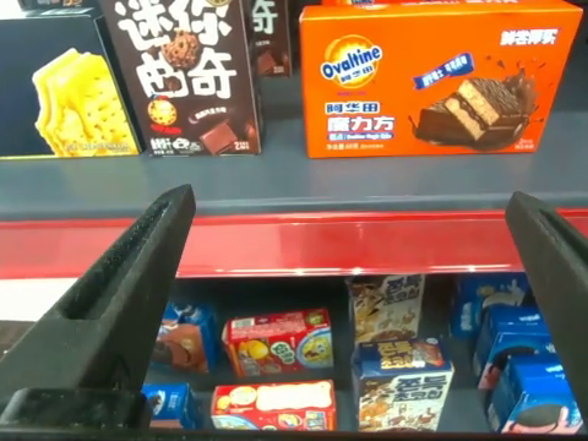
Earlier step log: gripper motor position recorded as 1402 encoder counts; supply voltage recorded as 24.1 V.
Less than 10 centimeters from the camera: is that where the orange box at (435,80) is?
No
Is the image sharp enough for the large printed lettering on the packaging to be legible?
Yes, the large lettering is legible, although the image is slightly soft.
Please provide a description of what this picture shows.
The picture shows packaged snack boxes displayed on shelving with a red front edge, with the dark fingers of a gripper visible at the left and right sides.
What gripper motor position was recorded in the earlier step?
1402 encoder counts
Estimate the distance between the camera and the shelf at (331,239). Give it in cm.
26.3 centimeters
